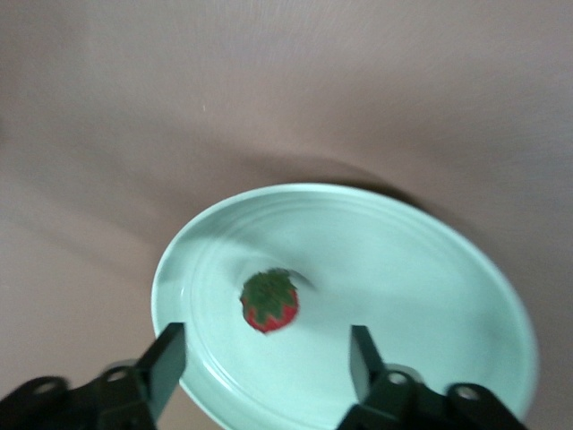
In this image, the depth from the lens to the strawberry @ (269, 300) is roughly 177 mm.
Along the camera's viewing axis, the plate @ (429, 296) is 177 mm out.
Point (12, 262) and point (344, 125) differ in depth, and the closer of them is point (344, 125).
